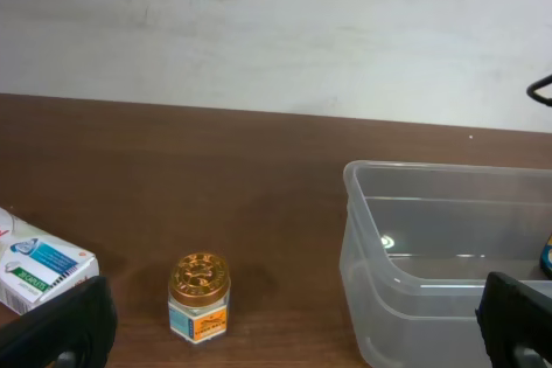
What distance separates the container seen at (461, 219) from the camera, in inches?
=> That's 13.6 in.
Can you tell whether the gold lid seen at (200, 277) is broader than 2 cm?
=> Yes.
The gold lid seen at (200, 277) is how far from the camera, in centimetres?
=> I'd estimate 24.5 cm.
